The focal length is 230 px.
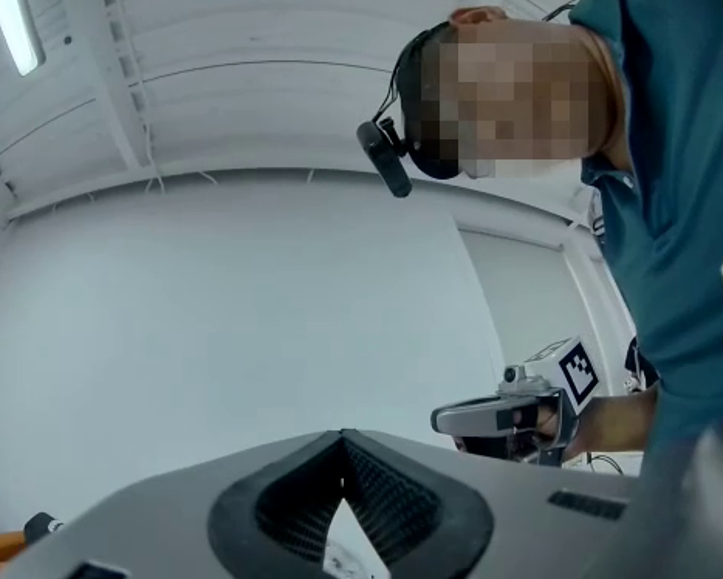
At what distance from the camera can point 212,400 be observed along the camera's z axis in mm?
703

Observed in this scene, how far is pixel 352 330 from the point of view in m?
0.948

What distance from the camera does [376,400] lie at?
0.819 metres

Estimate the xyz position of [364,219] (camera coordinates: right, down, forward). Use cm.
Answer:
(2.2, -40.0, 130.9)

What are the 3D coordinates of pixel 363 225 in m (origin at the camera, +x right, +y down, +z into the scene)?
(0.012, -0.356, 1.279)

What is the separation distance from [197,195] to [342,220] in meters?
0.948

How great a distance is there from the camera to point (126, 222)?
1.033 meters

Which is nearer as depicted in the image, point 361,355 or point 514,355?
point 361,355

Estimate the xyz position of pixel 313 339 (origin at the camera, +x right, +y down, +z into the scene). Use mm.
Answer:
(-189, 200, 897)

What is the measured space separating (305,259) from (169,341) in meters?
0.722

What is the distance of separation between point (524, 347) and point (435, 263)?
0.721 meters

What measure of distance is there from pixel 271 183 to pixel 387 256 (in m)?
0.875

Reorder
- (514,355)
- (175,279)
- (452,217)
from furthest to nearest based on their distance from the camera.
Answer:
(452,217) → (514,355) → (175,279)

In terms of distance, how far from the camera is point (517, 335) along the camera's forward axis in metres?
1.253

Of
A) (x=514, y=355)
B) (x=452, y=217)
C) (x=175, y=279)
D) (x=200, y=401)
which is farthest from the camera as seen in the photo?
(x=452, y=217)

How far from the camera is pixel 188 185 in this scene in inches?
49.58

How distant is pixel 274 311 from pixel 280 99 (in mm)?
1216

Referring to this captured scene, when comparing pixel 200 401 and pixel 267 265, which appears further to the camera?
pixel 267 265

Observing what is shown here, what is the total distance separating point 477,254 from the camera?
1534mm

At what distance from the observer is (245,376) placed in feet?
2.533

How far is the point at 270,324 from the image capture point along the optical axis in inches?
35.32

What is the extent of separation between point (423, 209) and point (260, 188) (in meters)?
1.028

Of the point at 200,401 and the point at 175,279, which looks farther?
the point at 175,279
